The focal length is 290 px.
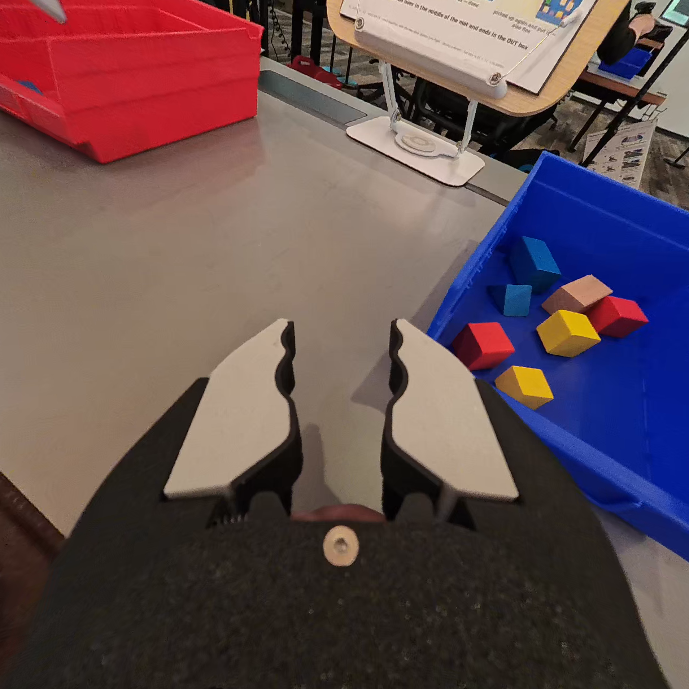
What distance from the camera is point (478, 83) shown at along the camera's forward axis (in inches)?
13.63

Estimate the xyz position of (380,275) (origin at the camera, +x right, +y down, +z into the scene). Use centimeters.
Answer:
(3.8, -7.2, 30.2)

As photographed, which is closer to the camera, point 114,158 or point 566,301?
point 566,301

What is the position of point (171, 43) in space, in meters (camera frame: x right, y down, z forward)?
(-0.184, -0.320, 0.309)

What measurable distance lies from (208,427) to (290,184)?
378 mm

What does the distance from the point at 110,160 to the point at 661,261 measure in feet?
1.99

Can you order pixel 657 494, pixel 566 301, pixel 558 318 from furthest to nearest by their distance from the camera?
pixel 566 301, pixel 558 318, pixel 657 494

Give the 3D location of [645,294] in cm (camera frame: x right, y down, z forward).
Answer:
(33.8, -5.6, 32.7)

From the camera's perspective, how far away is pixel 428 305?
0.29 metres

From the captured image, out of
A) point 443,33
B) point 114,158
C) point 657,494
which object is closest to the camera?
point 657,494

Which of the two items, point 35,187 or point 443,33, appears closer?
point 35,187

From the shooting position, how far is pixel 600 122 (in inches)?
141.00

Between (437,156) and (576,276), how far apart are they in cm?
31.6

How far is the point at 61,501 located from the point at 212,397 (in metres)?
0.14

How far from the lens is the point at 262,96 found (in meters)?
0.53

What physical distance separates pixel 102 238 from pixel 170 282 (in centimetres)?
8.3

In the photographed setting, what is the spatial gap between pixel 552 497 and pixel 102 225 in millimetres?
368

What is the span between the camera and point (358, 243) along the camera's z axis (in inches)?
12.89

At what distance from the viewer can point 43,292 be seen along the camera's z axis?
0.22 m

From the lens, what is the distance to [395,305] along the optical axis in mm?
280

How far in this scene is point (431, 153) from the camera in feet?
1.65

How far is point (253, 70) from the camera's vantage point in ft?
1.37

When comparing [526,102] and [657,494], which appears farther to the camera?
[526,102]
